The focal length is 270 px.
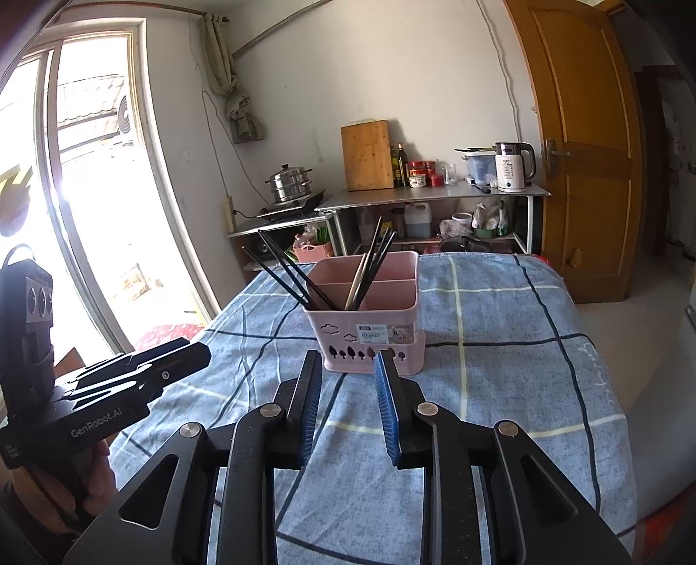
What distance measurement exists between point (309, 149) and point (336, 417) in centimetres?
176.8

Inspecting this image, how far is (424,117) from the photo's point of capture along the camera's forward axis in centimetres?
132.9

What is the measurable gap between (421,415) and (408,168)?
5.413ft

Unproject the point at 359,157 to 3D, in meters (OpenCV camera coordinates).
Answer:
(0.082, -0.846, 1.537)

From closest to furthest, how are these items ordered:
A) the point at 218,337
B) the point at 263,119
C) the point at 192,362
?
the point at 192,362 → the point at 218,337 → the point at 263,119

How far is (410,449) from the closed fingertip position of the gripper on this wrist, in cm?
6.4

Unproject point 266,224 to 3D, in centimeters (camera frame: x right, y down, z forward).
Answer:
(-47.2, -39.8, 149.0)

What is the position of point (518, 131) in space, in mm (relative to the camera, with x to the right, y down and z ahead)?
(1054, -982, 1163)

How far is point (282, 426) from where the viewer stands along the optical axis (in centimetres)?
7.8

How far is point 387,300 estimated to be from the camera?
1.159 ft

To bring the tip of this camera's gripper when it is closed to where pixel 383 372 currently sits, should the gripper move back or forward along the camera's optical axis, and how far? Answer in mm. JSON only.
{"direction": "back", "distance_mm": 20}

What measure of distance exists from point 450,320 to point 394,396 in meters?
0.364

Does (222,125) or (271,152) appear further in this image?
(271,152)

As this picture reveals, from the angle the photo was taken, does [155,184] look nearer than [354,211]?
Yes

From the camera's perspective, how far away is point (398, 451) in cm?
7.1

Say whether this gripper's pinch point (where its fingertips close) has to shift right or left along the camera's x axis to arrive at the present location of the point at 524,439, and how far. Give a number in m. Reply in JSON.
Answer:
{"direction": "right", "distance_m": 0.054}

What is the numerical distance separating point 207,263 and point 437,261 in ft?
4.508

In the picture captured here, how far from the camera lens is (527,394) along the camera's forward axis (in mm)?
259

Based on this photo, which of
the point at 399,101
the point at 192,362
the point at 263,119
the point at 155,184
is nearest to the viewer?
the point at 192,362

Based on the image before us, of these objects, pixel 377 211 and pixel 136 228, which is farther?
pixel 136 228

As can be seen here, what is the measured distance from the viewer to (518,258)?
0.526m

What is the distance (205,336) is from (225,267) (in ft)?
3.878

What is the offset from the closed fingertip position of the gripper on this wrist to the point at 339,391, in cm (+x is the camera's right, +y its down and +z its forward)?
(-1.0, 10.0, 22.1)

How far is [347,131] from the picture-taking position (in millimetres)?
1492

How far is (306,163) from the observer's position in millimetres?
1705

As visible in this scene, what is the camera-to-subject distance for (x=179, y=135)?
1141 mm

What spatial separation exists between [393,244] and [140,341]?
245.6cm
